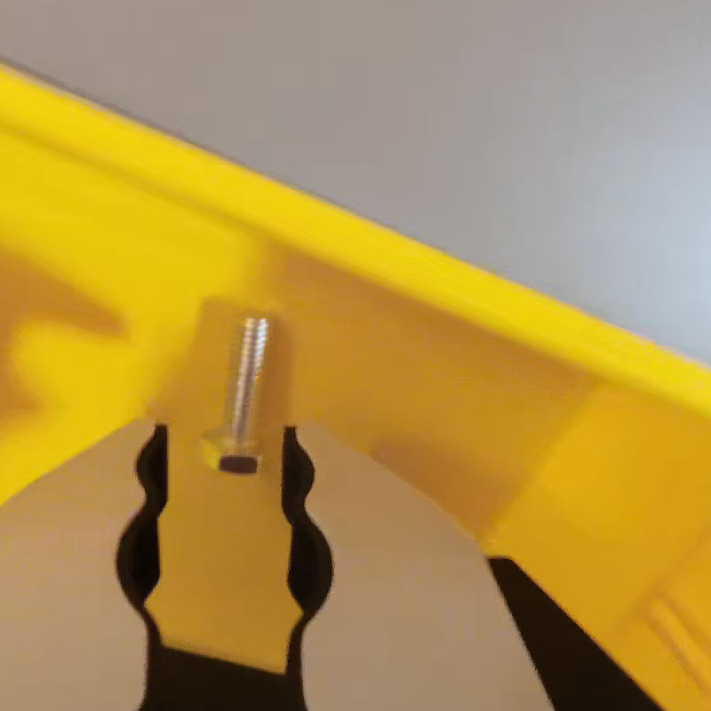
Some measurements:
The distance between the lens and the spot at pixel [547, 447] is 199 millimetres.
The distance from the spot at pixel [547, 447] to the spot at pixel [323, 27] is 114 millimetres.
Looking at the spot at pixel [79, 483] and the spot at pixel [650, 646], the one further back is the spot at pixel [650, 646].
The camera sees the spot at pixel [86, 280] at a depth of 159 millimetres.
